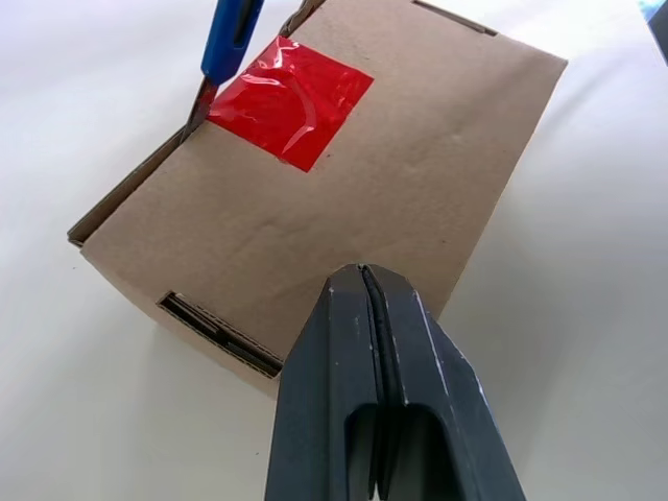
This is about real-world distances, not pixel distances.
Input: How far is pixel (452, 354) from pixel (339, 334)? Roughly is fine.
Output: About 0.02 m
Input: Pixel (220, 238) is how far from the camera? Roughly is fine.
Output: About 0.10 m
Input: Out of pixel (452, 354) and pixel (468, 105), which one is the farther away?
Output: Pixel (468, 105)
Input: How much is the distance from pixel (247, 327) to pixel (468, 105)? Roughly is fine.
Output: About 0.09 m
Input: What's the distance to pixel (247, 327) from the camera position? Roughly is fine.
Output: About 0.10 m
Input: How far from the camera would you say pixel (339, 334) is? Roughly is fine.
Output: About 0.06 m
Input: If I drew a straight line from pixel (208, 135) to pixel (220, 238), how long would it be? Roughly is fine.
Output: About 0.03 m
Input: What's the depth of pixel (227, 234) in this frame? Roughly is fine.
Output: About 0.11 m
